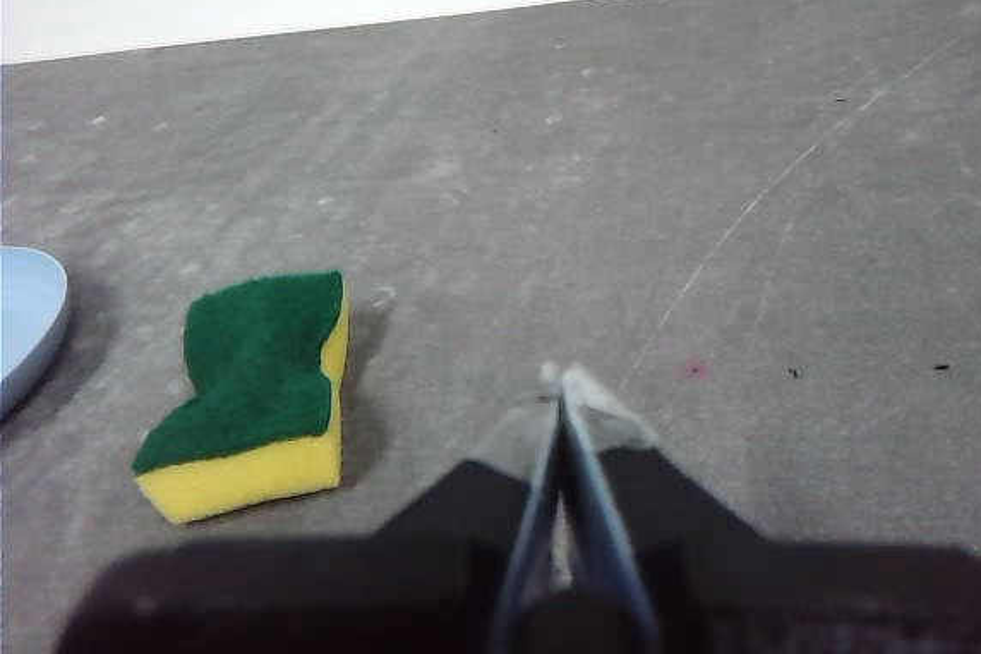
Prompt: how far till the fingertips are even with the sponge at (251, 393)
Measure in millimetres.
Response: 129mm.

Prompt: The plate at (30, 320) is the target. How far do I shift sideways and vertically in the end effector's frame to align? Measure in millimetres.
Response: 265mm to the left; 105mm down.

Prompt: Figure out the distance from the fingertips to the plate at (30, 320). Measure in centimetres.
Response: 36.7cm.

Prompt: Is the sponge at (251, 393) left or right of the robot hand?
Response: Left.

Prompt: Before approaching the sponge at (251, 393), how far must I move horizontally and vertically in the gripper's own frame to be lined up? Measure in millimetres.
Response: 113mm to the left; 82mm down.

